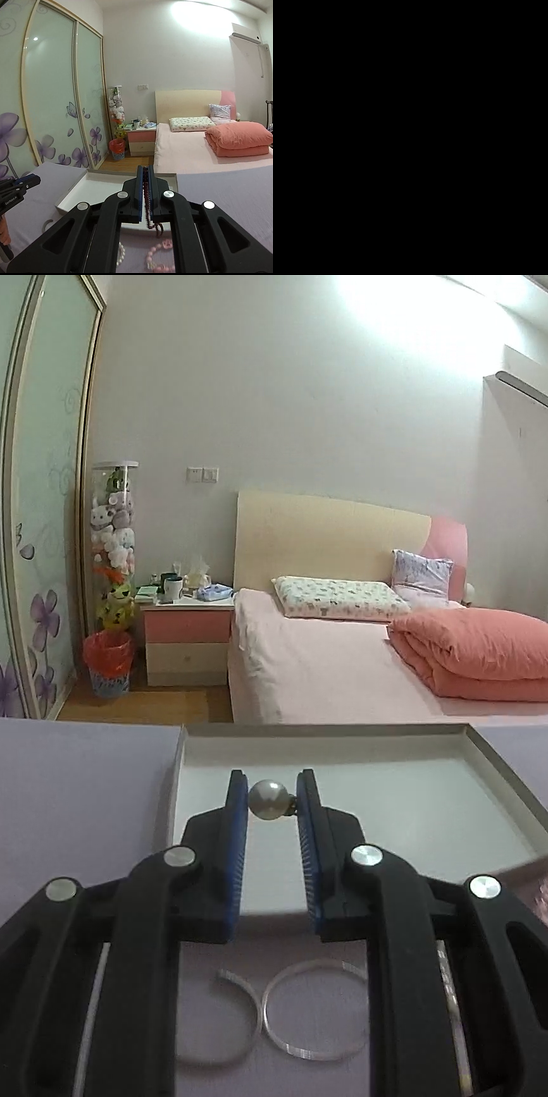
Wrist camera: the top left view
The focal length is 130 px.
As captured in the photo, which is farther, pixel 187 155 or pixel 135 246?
pixel 187 155

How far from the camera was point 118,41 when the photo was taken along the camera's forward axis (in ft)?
6.297

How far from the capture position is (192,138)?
1.457m

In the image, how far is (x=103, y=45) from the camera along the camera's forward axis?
1.981 metres

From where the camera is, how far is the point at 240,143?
2.827ft

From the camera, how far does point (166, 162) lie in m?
1.080

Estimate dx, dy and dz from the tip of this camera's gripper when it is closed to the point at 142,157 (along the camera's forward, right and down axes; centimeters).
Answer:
(197.8, 8.6, 30.1)

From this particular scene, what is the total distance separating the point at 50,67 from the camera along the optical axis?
3.179 ft

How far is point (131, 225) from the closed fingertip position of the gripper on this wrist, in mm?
212

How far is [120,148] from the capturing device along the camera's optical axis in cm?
204.1

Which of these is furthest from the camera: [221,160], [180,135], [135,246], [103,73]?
[103,73]

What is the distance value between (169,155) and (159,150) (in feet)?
0.481

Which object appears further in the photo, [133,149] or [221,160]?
[133,149]

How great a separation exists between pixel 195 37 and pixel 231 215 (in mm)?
2555

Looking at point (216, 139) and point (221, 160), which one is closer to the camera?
point (221, 160)

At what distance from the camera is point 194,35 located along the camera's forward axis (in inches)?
63.70

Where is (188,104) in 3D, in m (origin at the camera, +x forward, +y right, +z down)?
(1.994, 0.855, -0.529)

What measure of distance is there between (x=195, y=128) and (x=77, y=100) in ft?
5.259

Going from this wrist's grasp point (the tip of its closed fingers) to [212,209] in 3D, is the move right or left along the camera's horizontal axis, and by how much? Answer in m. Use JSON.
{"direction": "right", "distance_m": 0.032}

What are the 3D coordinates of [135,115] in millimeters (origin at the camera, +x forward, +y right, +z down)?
(2306, -26, -381)

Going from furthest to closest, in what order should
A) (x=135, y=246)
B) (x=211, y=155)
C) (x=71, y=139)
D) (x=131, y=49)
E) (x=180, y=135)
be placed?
(x=131, y=49)
(x=180, y=135)
(x=71, y=139)
(x=211, y=155)
(x=135, y=246)

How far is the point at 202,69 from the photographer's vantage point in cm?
181.3

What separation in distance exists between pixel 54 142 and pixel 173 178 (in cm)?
119.7

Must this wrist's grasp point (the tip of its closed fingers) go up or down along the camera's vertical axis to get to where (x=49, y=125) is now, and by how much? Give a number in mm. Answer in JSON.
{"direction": "up", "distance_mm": 141}

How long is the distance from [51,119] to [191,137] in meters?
1.600

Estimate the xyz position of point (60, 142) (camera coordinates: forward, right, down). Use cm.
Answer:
(121.1, -80.7, 6.5)

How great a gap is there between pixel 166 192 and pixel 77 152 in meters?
1.612
